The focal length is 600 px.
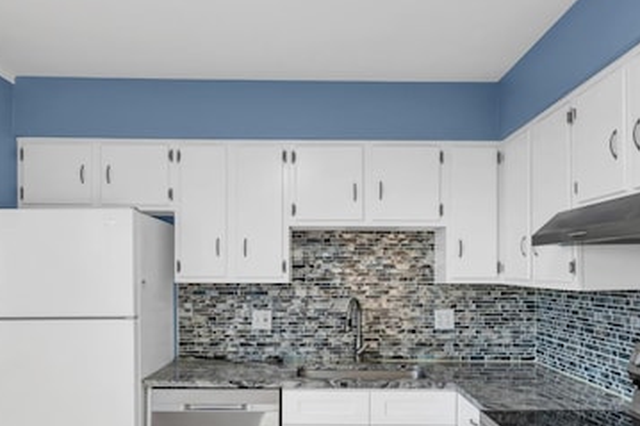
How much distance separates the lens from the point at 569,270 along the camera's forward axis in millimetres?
2416

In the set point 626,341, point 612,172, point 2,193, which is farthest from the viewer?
point 2,193

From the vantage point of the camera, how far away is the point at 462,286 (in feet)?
11.7

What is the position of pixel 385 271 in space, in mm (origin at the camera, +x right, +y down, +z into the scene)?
(387, 354, 3559)

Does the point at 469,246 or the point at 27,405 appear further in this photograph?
the point at 469,246

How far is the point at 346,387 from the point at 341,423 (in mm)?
176

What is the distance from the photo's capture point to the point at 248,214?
3.28 meters

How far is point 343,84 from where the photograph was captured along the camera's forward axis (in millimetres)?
3448

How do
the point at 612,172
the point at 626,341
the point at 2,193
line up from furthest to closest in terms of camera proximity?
the point at 2,193 → the point at 626,341 → the point at 612,172

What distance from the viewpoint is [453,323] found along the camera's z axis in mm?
3530

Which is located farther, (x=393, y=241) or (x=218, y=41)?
(x=393, y=241)

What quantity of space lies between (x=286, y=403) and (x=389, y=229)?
1.18 m

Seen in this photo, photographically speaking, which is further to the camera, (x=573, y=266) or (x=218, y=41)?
(x=218, y=41)

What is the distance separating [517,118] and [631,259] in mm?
1072

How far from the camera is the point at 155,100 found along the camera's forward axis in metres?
3.37

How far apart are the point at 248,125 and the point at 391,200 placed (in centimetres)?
88

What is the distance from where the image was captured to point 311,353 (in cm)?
348

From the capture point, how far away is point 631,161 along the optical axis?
1.99 m

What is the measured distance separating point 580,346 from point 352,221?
1.31m

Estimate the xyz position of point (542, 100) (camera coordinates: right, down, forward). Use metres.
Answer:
(1.00, -0.50, 2.83)

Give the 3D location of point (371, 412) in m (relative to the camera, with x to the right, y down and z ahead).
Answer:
(0.25, 0.97, 2.86)

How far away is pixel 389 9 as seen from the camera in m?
2.55

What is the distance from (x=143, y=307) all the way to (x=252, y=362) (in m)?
0.82
